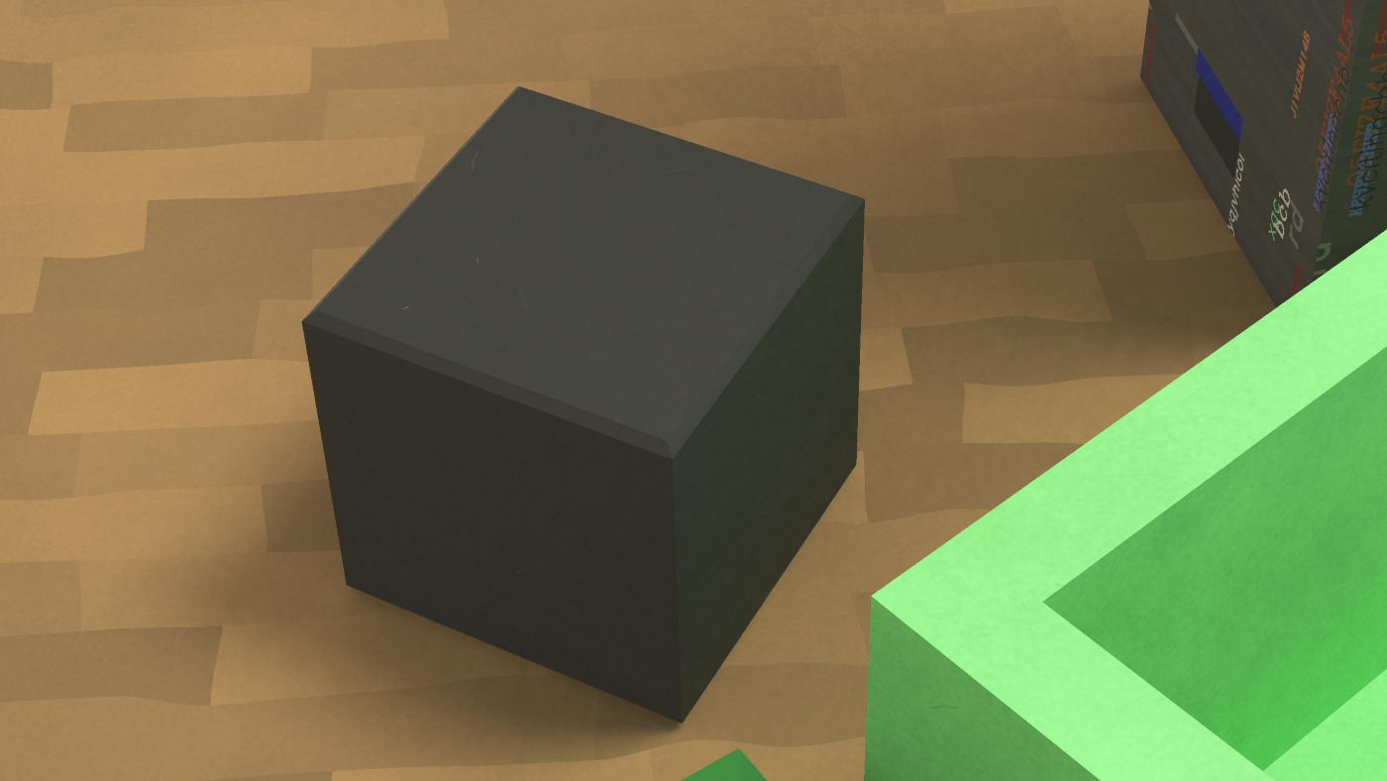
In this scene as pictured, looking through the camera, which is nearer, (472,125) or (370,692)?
(370,692)

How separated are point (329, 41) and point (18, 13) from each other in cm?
5.7

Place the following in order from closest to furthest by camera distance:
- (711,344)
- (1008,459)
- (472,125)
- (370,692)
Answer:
(711,344)
(370,692)
(1008,459)
(472,125)

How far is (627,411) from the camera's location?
0.326 m

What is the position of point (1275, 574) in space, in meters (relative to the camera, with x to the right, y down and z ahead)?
(0.068, 0.022, 0.315)

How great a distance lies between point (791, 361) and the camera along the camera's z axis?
350 millimetres

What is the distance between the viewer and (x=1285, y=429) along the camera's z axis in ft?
0.966

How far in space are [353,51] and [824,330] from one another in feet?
0.466

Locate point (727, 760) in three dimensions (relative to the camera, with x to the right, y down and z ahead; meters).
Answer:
(0.004, 0.040, 0.291)

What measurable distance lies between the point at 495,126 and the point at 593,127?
1.3cm

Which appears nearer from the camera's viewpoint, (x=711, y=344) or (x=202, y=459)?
(x=711, y=344)

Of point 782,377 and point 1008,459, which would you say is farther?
point 1008,459

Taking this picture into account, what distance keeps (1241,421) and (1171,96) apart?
159mm

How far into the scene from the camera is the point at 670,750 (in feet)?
1.171

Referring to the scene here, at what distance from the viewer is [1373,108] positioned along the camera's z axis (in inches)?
14.82

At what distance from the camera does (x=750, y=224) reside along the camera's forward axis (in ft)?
1.150

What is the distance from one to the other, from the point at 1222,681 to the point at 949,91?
6.28 inches

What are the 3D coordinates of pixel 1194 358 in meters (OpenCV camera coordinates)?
(0.076, -0.005, 0.408)

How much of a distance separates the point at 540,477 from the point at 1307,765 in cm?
10.7

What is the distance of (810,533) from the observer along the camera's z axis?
0.384 meters

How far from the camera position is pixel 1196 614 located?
0.305 m

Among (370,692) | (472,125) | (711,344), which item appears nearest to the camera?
(711,344)

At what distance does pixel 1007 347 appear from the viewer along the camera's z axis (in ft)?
1.346
